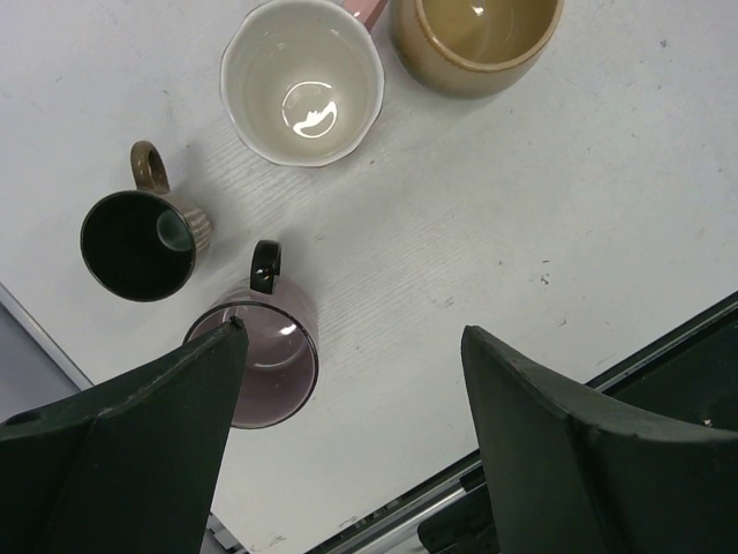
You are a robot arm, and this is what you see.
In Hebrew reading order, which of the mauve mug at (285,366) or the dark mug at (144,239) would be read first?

the mauve mug

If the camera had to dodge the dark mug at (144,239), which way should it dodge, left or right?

right

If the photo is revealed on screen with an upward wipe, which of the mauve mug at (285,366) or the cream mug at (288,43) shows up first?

the mauve mug

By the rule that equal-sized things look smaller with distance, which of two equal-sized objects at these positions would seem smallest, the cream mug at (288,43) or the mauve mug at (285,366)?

the mauve mug

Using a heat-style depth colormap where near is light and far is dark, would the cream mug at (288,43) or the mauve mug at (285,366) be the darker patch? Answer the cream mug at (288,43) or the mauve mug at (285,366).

the mauve mug

